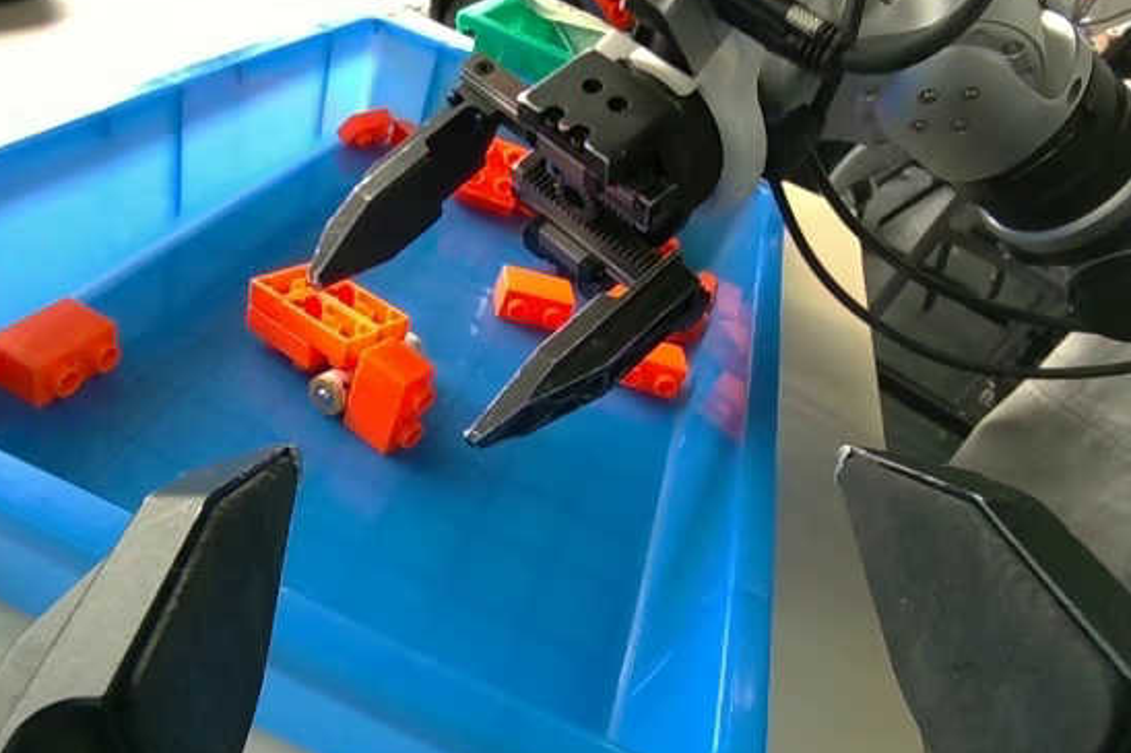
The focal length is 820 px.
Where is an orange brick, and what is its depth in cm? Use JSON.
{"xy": [46, 353], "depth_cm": 22.4}
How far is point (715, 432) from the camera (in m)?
0.264
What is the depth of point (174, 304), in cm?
28.3
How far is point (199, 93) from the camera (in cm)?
29.5
